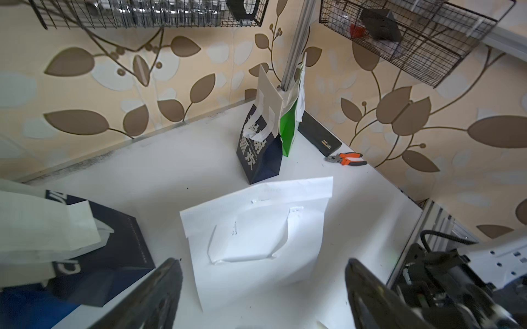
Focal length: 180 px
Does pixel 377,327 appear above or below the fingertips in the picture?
Pixel 377,327 appears below the fingertips in the picture.
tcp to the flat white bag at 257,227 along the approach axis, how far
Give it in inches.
I'd say 6 in.
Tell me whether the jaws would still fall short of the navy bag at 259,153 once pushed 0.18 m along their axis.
yes
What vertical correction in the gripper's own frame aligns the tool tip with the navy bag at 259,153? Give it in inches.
It's 4 in down.
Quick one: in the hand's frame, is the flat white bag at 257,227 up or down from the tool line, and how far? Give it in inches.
Move 5 in down.
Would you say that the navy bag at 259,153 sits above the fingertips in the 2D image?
Yes.
